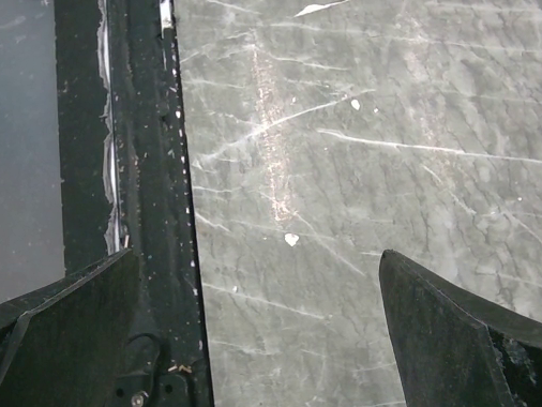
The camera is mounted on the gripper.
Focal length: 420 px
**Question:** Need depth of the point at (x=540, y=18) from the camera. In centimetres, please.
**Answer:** Somewhere near 27.7 cm.

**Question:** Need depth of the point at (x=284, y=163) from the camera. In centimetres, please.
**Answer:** Somewhere near 30.9 cm.

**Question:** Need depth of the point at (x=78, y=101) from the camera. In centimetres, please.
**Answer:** Somewhere near 36.8 cm.

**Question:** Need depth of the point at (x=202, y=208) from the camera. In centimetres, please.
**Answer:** Somewhere near 32.1 cm.

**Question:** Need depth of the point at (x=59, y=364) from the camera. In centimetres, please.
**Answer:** Somewhere near 9.6 cm.

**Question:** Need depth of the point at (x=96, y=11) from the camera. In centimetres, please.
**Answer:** Somewhere near 38.0 cm.

